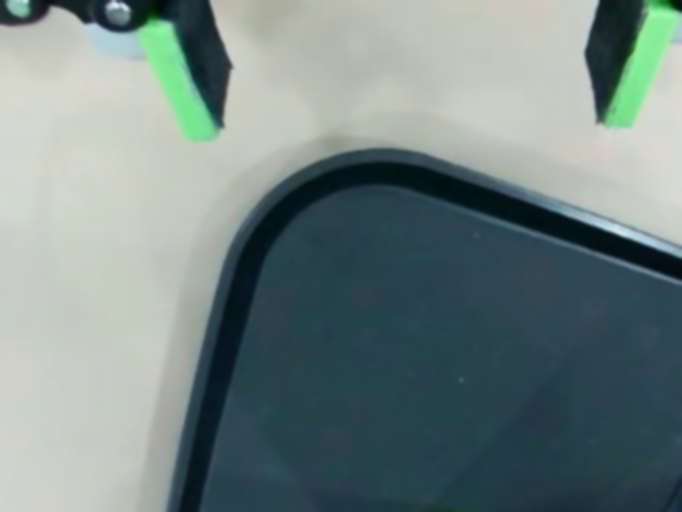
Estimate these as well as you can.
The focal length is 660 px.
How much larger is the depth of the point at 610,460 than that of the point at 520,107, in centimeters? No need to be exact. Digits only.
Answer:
4
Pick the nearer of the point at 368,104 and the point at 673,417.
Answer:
point at 368,104
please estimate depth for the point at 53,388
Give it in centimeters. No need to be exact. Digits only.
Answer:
24
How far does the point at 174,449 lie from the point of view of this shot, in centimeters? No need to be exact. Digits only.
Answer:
26
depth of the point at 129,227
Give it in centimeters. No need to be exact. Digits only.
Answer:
23
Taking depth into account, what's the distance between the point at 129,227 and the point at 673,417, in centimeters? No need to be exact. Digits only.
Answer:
26
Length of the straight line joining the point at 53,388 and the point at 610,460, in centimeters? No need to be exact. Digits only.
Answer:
25
